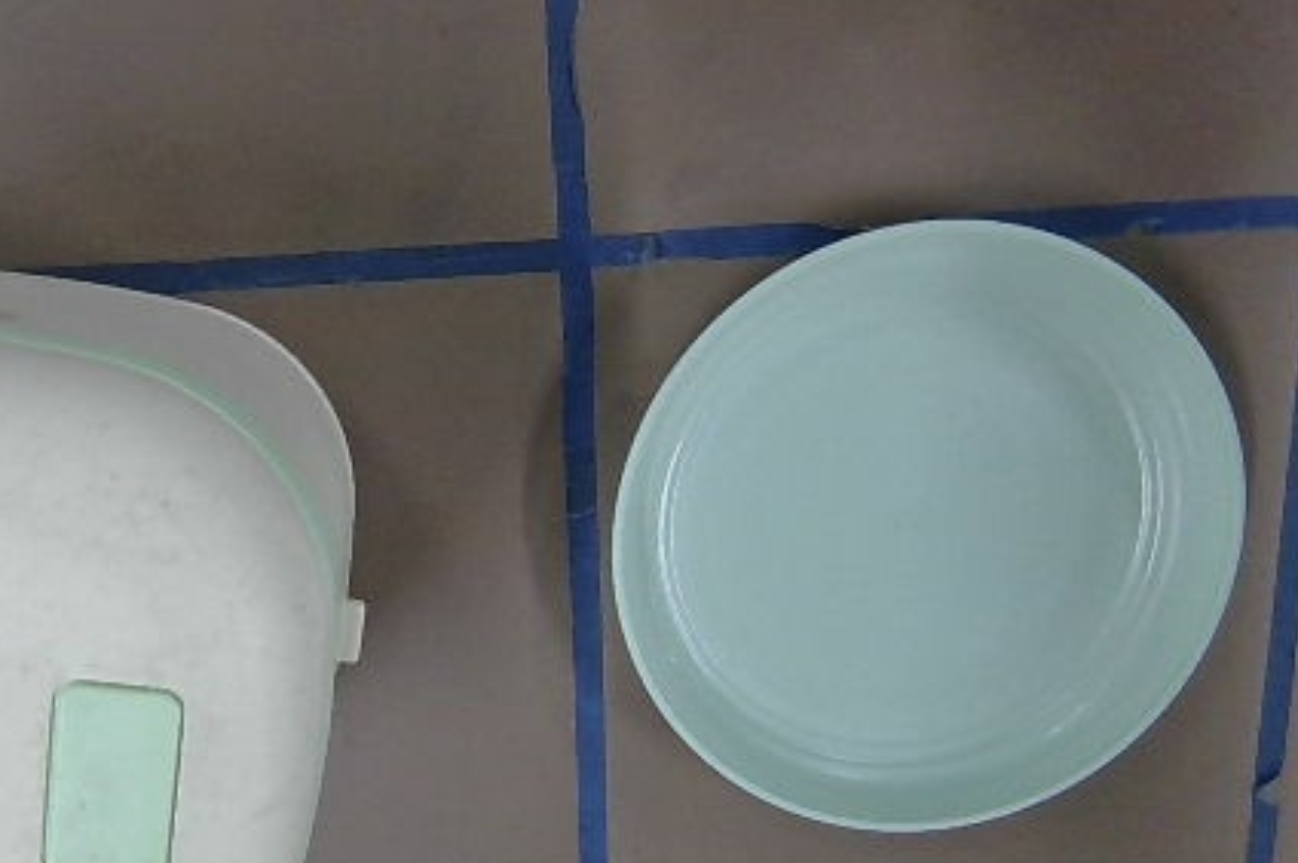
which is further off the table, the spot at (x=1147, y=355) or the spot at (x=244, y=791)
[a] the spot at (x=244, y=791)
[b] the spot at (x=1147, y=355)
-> a
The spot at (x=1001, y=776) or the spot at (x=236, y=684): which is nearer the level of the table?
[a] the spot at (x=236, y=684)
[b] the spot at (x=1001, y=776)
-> b
